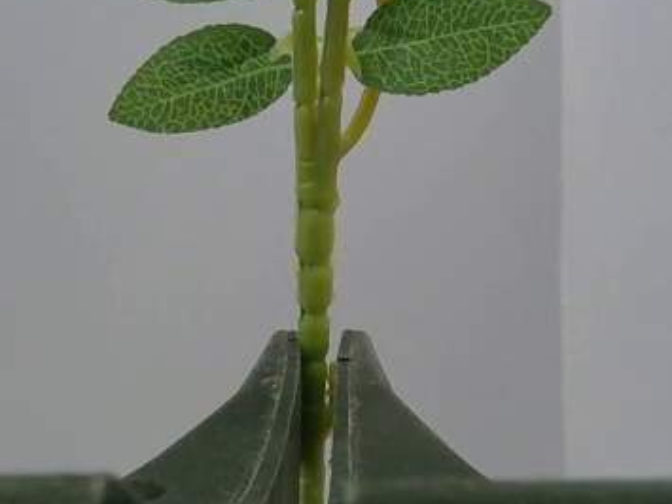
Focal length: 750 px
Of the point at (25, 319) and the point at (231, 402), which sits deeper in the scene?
point at (25, 319)
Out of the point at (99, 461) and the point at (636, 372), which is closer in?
point at (99, 461)
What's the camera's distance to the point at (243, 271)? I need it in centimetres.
52.6
